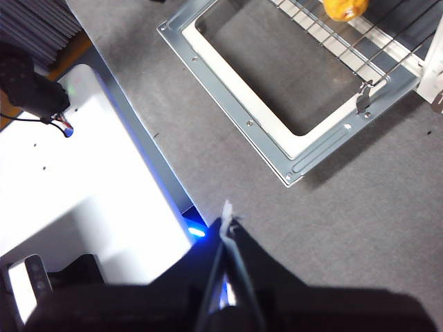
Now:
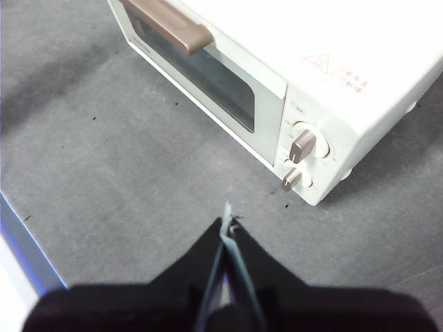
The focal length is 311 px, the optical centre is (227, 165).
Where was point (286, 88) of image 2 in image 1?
out of view
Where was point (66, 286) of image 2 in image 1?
[191, 198]
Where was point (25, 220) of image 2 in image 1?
[155, 137]
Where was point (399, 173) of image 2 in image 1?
out of view
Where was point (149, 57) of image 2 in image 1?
out of view
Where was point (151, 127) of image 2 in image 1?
[269, 45]
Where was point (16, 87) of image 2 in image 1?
[141, 12]
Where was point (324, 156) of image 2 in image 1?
out of view
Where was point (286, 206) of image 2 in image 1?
[429, 133]
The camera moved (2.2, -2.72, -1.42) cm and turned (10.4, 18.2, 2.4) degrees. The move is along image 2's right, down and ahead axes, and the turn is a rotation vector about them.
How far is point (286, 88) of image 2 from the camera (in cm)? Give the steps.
Same point in image 1: out of view, so can't triangulate
Estimated depth ≈ 23.6 cm
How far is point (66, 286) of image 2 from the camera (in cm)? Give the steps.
Same point in image 1: (191, 198)
Lens distortion: small
With the camera's turn undone = (191, 198) rotated by (-10.4, -18.2, -2.4) degrees = (82, 267)
Shift in y = 267 − 286 = -19 px
Pixels from centre = 267 − 165 = 102 px
Depth = (focal length × move down − pixels from centre × move ahead) / shift = (311 × (-2.72) − 102 × (-1.42)) / (-19) = (-845.92 − (-144.84)) / (-19) = -701.08 / (-19) = 36.9 cm
